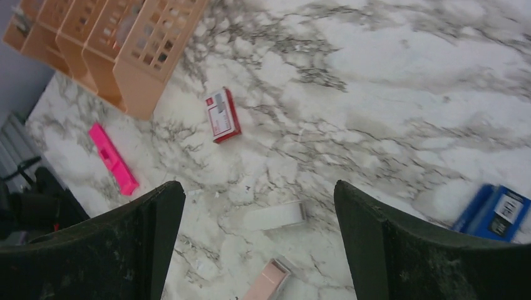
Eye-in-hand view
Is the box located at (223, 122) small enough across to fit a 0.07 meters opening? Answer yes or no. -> yes
